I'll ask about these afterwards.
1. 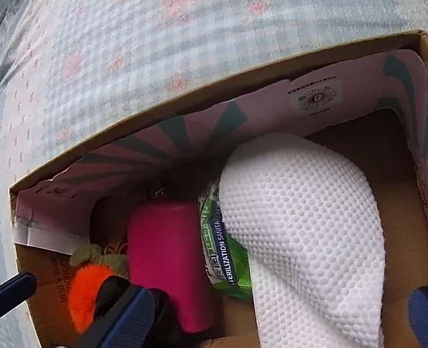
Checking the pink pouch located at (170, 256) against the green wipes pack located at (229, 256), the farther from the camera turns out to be the pink pouch.
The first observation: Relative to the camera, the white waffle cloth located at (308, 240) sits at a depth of 13.4 centimetres.
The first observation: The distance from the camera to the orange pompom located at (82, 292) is 22.0 centimetres.
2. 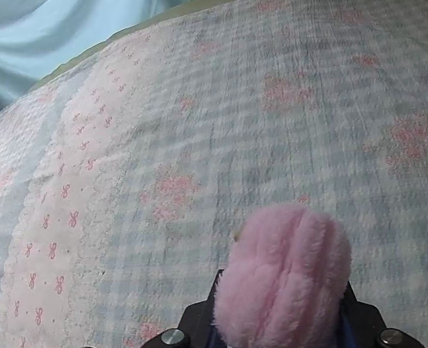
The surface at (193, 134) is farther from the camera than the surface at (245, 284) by 15.7 centimetres.
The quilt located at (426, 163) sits 14.3 centimetres from the camera.
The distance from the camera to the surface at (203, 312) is 9.4 centimetres.
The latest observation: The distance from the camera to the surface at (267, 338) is 7.8 centimetres.
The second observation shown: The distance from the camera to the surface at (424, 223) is 12.4 centimetres.
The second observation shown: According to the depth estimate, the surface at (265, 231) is 9.7 centimetres from the camera.
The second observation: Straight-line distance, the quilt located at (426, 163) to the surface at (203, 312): 14.7 centimetres.
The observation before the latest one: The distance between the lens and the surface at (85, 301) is 21.5 centimetres.
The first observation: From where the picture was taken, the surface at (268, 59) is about 23.6 centimetres away.
